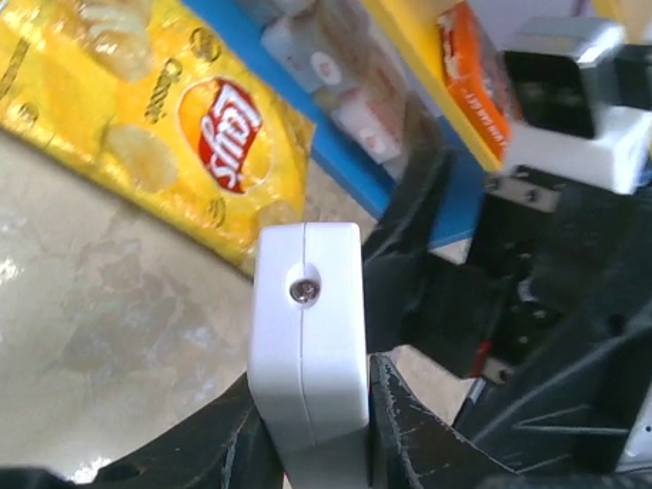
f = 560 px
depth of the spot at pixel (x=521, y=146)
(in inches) About 10 in.
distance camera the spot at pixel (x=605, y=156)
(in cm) About 22 cm.
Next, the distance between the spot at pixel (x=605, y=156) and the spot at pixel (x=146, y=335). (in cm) About 26 cm.
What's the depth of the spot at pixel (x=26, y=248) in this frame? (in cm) About 29 cm.
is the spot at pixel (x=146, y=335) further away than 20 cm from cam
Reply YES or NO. YES.
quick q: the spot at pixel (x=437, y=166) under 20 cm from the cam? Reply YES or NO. NO.
